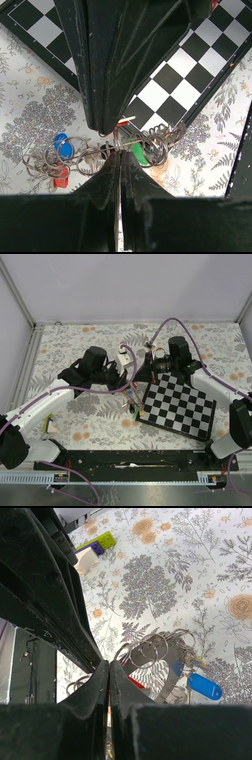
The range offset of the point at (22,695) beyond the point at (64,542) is 0.292 metres.
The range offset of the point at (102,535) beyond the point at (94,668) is 0.321 metres.
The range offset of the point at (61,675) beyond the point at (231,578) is 0.063 metres.
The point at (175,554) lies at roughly 0.422 metres from the camera.
